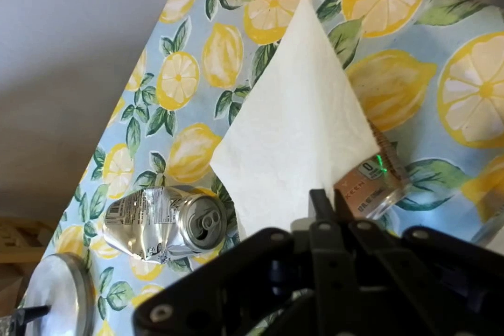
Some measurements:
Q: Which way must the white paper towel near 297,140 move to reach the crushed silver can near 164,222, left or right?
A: left
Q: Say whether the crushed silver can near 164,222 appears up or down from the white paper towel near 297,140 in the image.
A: down
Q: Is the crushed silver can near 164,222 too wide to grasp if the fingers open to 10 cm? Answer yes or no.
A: no
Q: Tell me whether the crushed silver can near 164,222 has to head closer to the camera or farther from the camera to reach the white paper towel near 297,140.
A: closer
